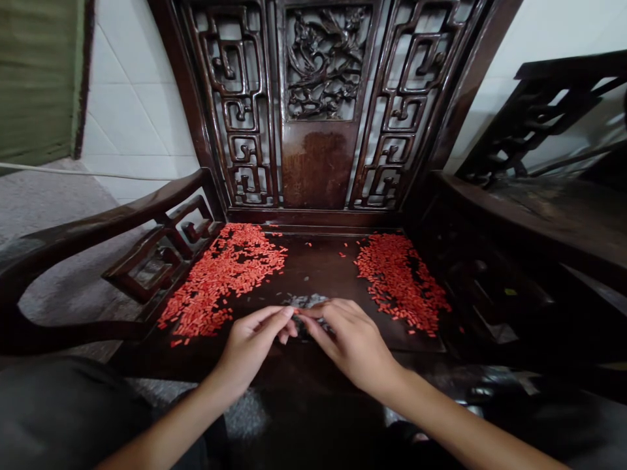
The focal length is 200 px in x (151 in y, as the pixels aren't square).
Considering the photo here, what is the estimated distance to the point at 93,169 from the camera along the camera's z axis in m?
0.574

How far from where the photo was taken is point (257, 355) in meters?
0.238

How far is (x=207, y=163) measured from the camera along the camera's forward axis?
49.7 cm

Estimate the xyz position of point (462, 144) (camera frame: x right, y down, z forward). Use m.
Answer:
(0.385, -0.314, 0.568)

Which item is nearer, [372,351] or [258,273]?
[372,351]

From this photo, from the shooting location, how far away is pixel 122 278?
0.281m

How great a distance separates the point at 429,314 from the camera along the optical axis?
16.11 inches

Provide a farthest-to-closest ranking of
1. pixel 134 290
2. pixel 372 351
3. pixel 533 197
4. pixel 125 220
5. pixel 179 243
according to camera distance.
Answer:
pixel 533 197 > pixel 179 243 > pixel 134 290 > pixel 125 220 > pixel 372 351

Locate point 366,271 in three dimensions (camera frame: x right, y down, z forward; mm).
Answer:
(123, 114, 495)

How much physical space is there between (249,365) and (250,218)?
50.4 cm

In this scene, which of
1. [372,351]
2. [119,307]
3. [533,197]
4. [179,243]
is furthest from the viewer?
[119,307]

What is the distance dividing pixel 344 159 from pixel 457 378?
570 millimetres

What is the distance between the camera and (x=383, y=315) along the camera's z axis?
40.4 cm

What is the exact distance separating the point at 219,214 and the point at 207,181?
13.4 cm

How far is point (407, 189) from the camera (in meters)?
0.563

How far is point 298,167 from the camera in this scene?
0.508 m

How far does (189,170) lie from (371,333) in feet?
2.327

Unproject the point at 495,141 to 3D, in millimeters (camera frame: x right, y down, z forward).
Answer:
(367, -250, 448)

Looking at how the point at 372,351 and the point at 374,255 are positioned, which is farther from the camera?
the point at 374,255

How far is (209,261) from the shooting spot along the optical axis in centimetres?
48.2

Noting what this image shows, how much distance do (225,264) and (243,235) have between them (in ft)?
0.458

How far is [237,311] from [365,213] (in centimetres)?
47.2

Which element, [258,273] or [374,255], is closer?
[258,273]
